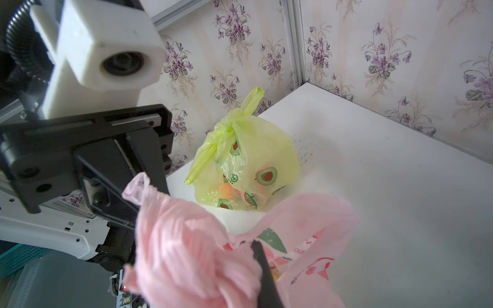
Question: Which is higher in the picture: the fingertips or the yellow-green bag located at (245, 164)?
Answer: The yellow-green bag located at (245, 164).

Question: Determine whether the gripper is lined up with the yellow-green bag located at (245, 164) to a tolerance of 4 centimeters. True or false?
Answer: False.

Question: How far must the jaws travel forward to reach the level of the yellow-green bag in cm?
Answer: 24.5 centimeters.

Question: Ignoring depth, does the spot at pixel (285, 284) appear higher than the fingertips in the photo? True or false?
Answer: False.

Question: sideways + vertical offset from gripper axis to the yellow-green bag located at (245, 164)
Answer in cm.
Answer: Left 0.8 centimeters / down 9.0 centimeters.

